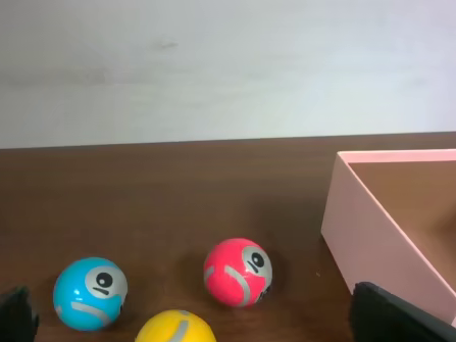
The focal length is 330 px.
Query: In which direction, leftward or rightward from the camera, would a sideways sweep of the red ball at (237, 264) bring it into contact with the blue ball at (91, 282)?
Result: leftward
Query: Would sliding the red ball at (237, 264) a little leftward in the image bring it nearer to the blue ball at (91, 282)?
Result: yes
